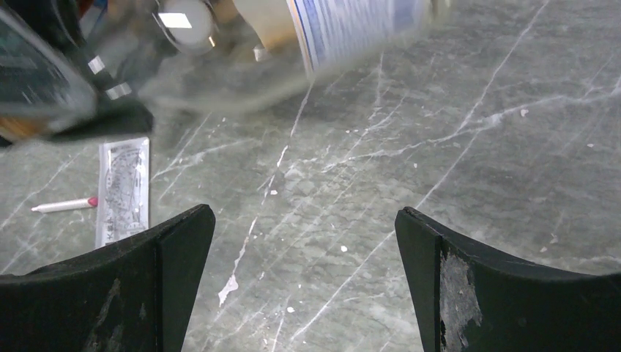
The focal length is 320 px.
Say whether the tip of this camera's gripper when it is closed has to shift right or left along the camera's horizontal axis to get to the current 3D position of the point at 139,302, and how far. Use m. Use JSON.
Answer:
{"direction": "left", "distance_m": 0.045}

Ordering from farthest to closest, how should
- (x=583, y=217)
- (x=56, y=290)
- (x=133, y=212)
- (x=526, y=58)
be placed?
(x=133, y=212) > (x=526, y=58) > (x=583, y=217) > (x=56, y=290)

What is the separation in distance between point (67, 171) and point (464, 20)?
0.603 meters

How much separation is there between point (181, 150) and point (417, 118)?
1.047 ft

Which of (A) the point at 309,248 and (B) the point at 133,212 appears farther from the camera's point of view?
(B) the point at 133,212

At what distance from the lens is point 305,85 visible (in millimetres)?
431

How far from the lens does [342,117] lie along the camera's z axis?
412 mm

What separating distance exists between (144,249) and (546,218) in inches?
15.51

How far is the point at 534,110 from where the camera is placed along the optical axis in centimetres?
37.1

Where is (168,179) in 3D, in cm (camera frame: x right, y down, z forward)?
(-20.4, 0.7, 43.7)

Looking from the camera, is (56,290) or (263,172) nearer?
(56,290)

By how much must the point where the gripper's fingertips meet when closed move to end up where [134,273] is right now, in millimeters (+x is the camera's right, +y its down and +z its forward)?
(-45, 9, -61)

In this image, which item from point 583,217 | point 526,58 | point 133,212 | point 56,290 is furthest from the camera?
point 133,212

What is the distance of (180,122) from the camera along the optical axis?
1.490 ft

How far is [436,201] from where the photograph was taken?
1.209 ft

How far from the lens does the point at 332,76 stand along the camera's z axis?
42.5cm

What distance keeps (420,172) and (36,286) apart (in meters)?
0.367

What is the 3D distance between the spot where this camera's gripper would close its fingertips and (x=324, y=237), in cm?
24.1

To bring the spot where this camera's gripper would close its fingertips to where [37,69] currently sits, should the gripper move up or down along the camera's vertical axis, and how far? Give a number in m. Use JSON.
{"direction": "up", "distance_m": 0.066}

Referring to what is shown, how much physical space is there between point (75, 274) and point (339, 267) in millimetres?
325

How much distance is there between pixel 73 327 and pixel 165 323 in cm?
4.2

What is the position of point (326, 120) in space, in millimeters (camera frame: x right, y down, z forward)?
(14, -70, 415)

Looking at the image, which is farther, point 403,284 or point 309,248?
point 309,248

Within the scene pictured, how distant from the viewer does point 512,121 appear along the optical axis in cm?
37.3

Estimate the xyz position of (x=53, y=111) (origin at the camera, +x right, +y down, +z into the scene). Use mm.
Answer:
(-120, -29, 144)

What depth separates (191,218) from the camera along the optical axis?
126 millimetres

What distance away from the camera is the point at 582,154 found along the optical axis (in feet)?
1.153
